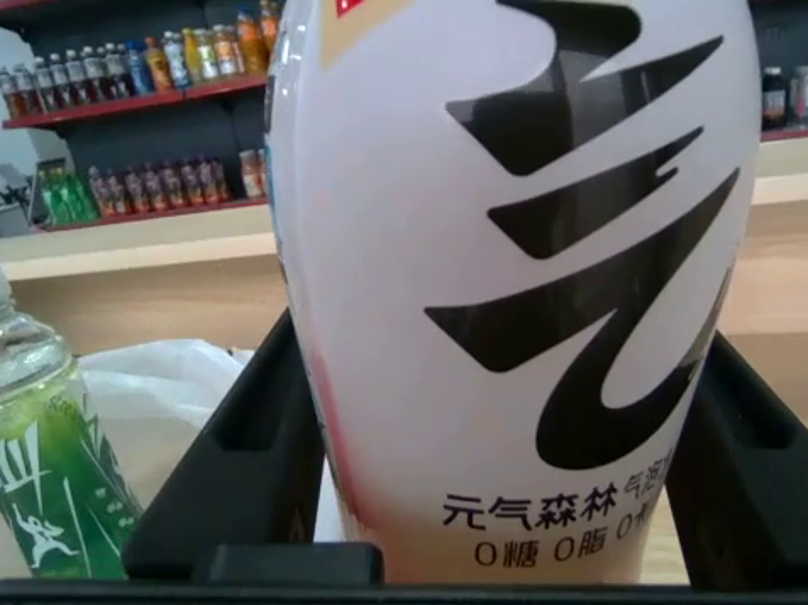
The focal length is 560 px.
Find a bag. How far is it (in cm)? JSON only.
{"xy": [160, 382], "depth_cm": 42.5}
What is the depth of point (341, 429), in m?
0.075
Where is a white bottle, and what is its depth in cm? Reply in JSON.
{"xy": [512, 195], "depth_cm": 5.5}
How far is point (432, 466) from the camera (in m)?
0.071
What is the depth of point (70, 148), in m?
2.132
